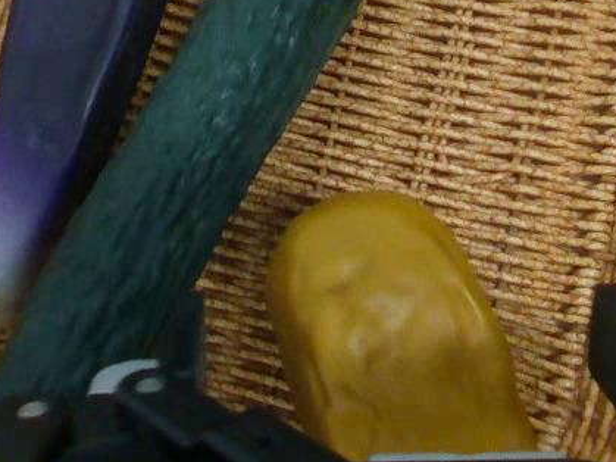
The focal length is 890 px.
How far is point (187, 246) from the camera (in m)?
0.223
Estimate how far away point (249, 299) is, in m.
0.271
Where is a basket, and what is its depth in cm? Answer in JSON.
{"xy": [522, 83], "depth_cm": 27.0}
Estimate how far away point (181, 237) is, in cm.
22.2
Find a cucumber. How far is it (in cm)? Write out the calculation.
Location: (134, 249)
Edge pixels: (148, 105), (258, 167)
Apparent span = sqrt((258 - 148)**2 + (167 - 105)**2) = 126 px
Real span ~ 3.3 cm
Depth = focal length * real span / apparent span = 890 * 3.3 / 126 = 23.3 cm
